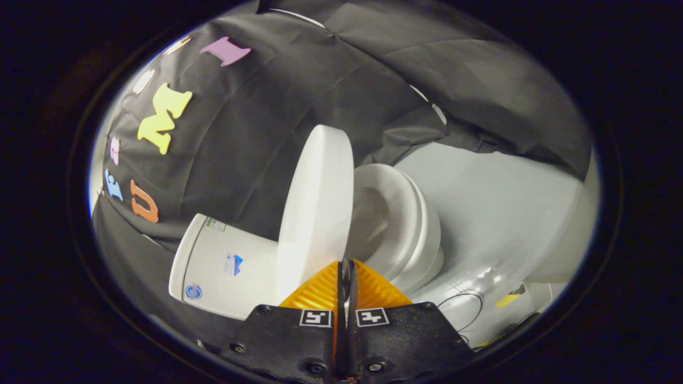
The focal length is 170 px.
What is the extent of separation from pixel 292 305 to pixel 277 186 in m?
0.960

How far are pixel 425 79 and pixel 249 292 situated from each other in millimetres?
934

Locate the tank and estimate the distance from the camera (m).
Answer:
(229,266), 0.360 m

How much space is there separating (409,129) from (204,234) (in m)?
1.047

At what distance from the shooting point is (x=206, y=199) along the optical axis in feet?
2.563

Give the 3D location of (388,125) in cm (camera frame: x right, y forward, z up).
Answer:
(23.6, 87.8, 45.1)

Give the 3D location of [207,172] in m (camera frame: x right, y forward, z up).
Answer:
(-0.767, 0.709, 0.140)

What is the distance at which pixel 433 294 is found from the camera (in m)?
0.389

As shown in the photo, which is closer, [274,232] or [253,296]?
[253,296]

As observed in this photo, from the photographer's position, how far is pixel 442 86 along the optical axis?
386 millimetres

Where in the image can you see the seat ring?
(397, 213)

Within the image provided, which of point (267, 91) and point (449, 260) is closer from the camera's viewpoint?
point (449, 260)

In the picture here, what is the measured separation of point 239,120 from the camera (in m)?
0.648

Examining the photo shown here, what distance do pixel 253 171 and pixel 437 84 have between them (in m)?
0.968

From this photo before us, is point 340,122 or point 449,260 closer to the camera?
point 449,260

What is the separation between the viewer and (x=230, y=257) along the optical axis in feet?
1.278

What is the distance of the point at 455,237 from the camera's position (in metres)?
0.452

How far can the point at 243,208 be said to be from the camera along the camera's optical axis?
3.057 feet

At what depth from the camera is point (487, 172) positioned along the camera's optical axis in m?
0.454
